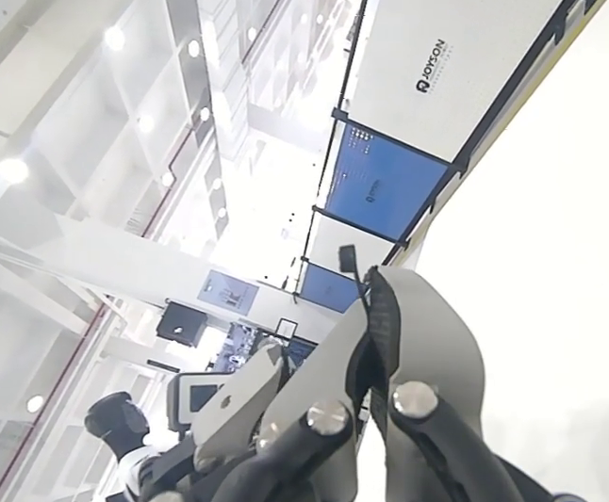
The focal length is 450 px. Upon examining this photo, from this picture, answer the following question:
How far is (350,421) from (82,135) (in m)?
5.877

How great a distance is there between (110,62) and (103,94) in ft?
1.138

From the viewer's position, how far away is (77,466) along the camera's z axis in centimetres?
595.2

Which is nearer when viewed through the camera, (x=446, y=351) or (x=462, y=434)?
(x=462, y=434)

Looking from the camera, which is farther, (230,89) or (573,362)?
(230,89)

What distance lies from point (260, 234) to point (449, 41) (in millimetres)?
4268

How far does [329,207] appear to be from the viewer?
385.9cm

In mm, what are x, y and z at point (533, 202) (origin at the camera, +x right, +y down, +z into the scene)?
(207, -43, 358)

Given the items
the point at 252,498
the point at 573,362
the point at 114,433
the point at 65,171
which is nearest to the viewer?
the point at 252,498

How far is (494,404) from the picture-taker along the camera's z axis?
0.938 feet

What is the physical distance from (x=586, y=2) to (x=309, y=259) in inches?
128.49

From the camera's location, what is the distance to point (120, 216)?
6.011m

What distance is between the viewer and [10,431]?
5482 millimetres

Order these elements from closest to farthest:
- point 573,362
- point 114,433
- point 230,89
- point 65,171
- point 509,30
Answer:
point 573,362 → point 114,433 → point 509,30 → point 65,171 → point 230,89

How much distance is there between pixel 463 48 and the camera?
7.655 feet

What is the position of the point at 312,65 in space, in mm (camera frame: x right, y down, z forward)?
(241, -2597, 6586)

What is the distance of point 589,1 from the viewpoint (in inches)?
74.09

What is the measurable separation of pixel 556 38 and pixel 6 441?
6726 millimetres

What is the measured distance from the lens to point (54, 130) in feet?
16.512

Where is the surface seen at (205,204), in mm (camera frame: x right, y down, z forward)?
(-1321, -609, 6783)

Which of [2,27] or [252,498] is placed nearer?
[252,498]

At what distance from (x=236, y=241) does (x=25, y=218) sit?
2544 millimetres

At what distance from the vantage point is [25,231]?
461.3 centimetres
